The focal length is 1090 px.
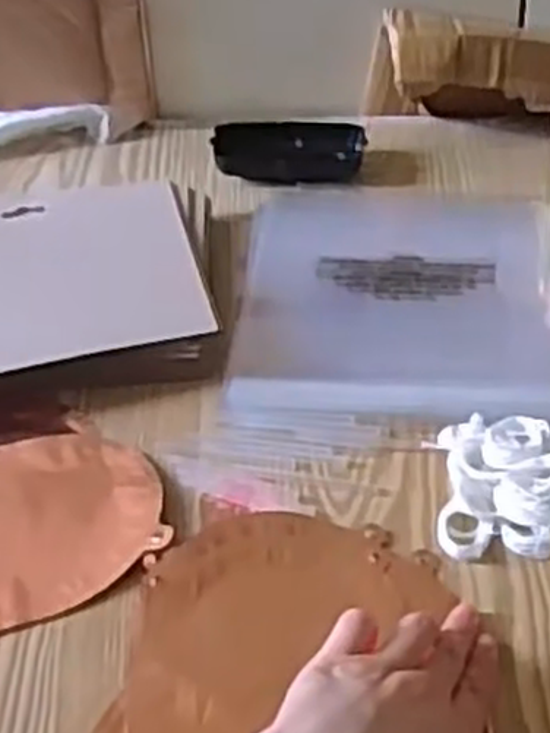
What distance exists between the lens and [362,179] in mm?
814

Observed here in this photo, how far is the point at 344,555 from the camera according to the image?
549 millimetres

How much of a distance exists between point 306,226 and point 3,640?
0.351m

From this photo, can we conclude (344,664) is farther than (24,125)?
No

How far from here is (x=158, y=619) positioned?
1.756 feet

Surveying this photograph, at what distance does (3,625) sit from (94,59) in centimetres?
47.7

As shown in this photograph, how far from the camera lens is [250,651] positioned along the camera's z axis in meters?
0.519

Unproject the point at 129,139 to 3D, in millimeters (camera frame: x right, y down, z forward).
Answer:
(-113, -180, 874)

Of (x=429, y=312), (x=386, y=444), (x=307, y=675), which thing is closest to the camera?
(x=307, y=675)

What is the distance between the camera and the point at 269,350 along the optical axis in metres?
0.666

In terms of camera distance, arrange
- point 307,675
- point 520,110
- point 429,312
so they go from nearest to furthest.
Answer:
point 307,675 → point 429,312 → point 520,110

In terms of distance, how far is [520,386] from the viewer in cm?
62.9

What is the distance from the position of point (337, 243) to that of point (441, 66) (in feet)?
0.573

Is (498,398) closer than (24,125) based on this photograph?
Yes

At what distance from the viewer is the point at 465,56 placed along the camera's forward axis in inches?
31.71

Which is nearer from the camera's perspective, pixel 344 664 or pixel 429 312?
pixel 344 664

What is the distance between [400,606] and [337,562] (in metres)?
0.040

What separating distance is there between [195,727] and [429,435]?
20.4 cm

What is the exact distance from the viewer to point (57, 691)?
20.28 inches

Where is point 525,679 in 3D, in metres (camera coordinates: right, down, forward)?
(0.114, 0.142, 0.492)

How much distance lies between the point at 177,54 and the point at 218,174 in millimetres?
160

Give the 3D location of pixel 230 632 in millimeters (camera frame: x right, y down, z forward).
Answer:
(-20, 125, 526)

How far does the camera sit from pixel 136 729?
490 mm
